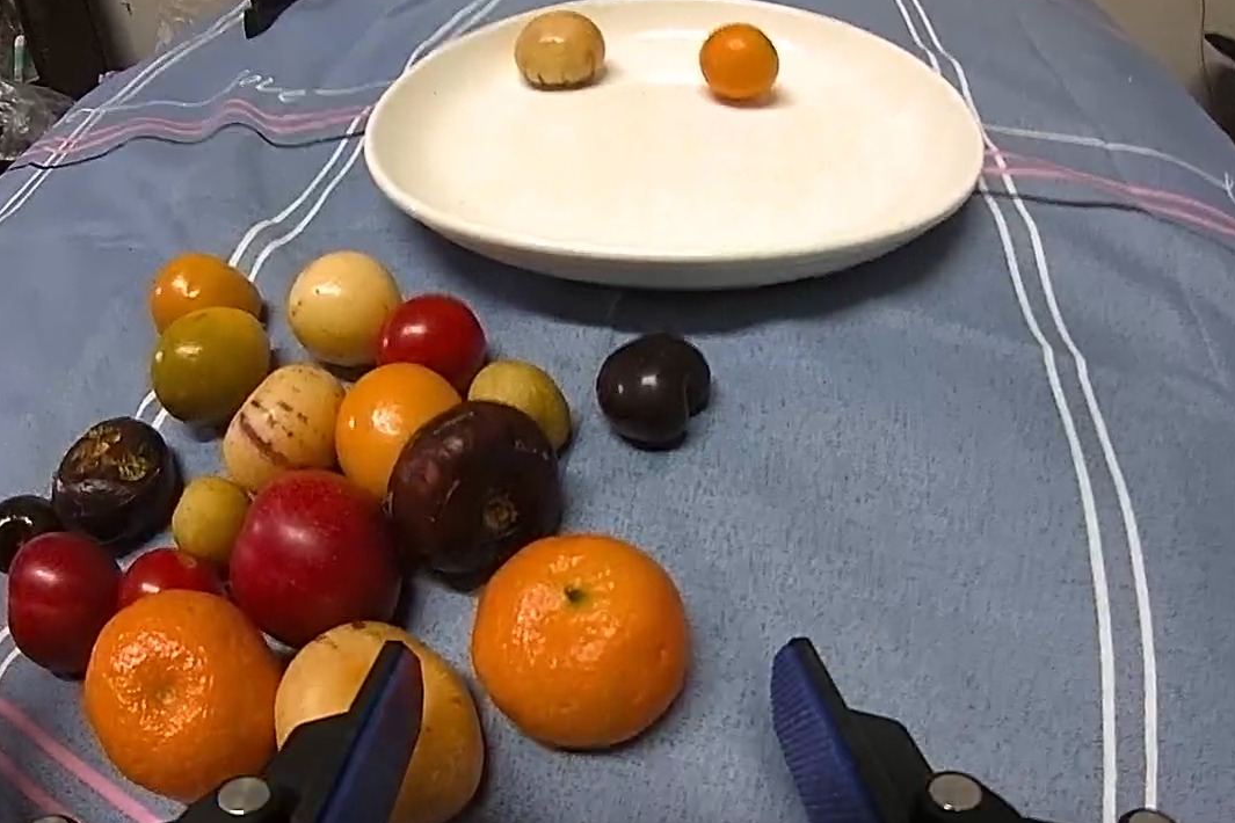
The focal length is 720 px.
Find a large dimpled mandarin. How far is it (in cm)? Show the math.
Location: (578, 656)
Opposite edges: (505, 563), (661, 719)
Apparent span = sqrt((661 - 505)**2 + (719 - 563)**2) = 221 px
Physical span ~ 4.4 cm
Depth = focal length * physical span / apparent span = 720 * 4.4 / 221 = 14.3 cm
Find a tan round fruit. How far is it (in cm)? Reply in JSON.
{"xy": [559, 50], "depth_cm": 30.2}
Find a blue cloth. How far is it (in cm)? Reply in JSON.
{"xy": [936, 505], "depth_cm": 17.4}
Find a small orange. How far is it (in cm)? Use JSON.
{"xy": [738, 63], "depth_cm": 28.3}
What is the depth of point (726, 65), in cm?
28.6
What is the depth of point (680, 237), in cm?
24.3
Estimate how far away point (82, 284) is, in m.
0.279
